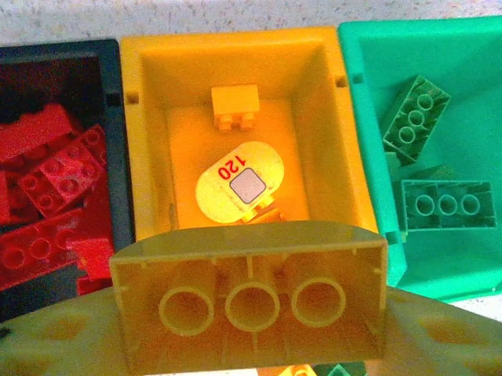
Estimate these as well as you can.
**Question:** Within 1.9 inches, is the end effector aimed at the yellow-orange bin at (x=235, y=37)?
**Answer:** no

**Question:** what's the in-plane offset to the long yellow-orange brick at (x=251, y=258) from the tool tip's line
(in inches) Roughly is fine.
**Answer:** left 0, then up 1

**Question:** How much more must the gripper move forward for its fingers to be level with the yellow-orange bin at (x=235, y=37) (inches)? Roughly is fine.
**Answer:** 5

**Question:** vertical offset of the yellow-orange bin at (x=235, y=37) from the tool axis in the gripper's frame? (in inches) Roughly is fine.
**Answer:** up 3

